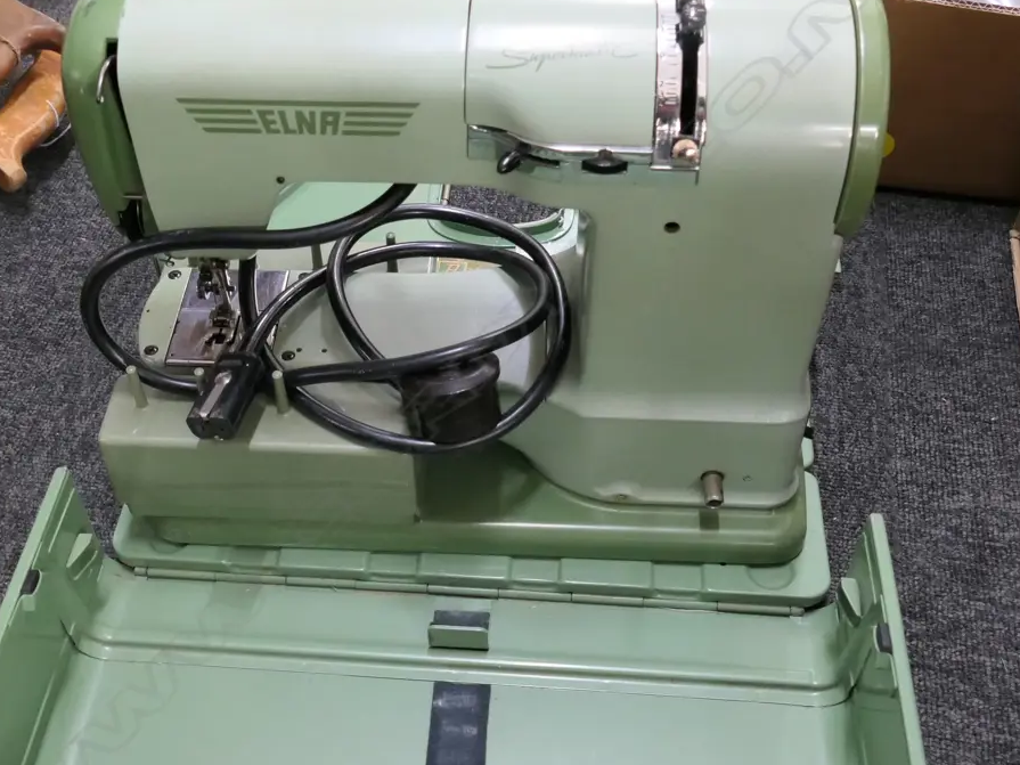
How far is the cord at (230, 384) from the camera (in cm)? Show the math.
Opposite edges: (79, 311), (572, 311)
Actual span ≈ 22.0 cm
Span in pixels = 572 − 79 = 493 px
Focal length ≈ 1440 px
Depth = focal length × actual span ÷ span in pixels = 1440 × 22.0 ÷ 493 = 64.3 cm
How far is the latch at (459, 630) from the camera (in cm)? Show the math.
Opposite edges: (427, 630), (488, 632)
Actual span ≈ 2.8 cm
Span in pixels = √((488 − 427)² + (632 − 630)²) = 61 px
Depth = focal length × actual span ÷ span in pixels = 1440 × 2.8 ÷ 61 = 66.1 cm
